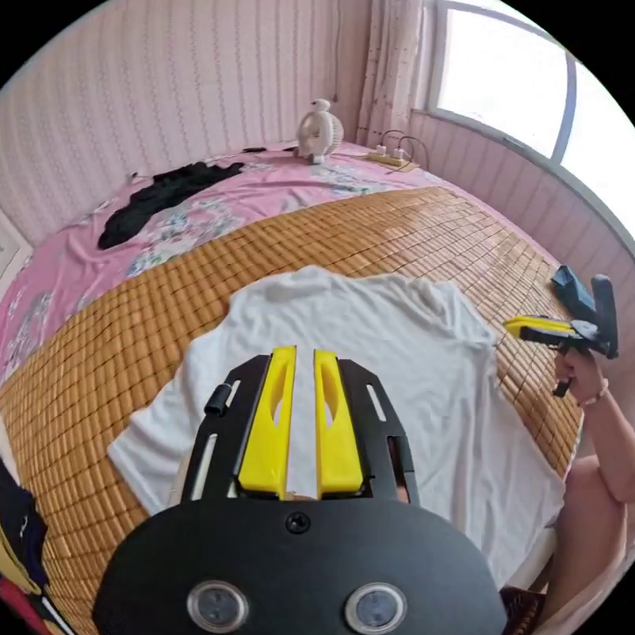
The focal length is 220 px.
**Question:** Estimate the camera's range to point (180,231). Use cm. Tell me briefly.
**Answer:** Point (180,231) sits 55.6 centimetres from the camera.

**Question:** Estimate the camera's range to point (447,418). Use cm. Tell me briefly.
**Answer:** Point (447,418) sits 26.4 centimetres from the camera.

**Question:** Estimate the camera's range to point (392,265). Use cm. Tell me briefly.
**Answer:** Point (392,265) sits 47.3 centimetres from the camera.

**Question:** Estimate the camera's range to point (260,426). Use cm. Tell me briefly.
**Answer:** Point (260,426) sits 7.1 centimetres from the camera.

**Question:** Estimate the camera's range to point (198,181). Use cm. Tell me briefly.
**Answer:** Point (198,181) sits 77.0 centimetres from the camera.

